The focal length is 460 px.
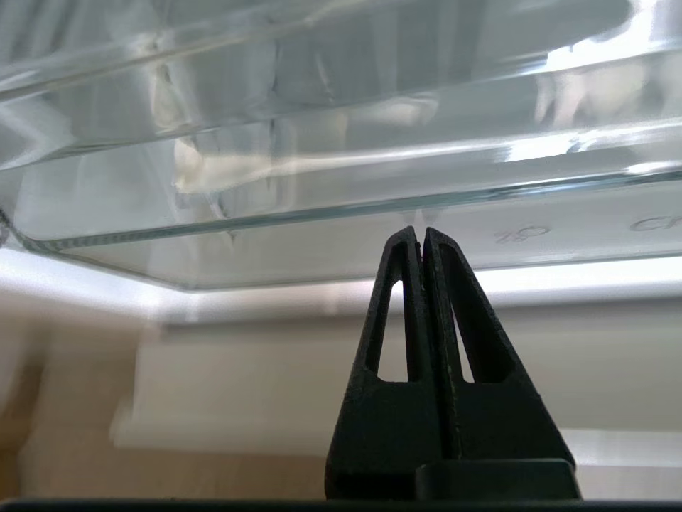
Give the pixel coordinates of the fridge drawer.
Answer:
(423,207)

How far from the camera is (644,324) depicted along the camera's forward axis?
0.200m

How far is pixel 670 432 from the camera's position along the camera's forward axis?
18.4cm

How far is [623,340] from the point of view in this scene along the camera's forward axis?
7.91 inches

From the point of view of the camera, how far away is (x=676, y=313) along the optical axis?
7.72 inches
